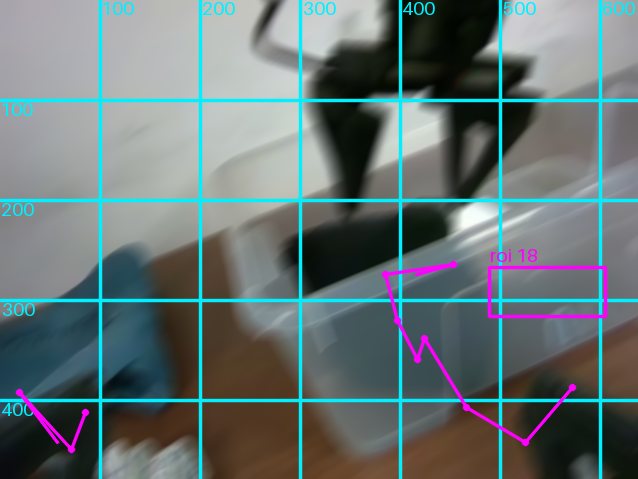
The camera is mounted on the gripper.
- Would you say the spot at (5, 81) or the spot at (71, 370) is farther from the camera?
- The spot at (5, 81).
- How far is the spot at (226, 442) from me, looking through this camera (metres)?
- 0.307m.
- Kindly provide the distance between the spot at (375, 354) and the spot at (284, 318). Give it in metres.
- 0.064m.
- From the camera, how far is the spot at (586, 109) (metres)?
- 0.435m.
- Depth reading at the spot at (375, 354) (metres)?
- 0.240m.
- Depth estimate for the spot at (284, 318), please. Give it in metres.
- 0.205m.
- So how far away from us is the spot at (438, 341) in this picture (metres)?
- 0.253m.
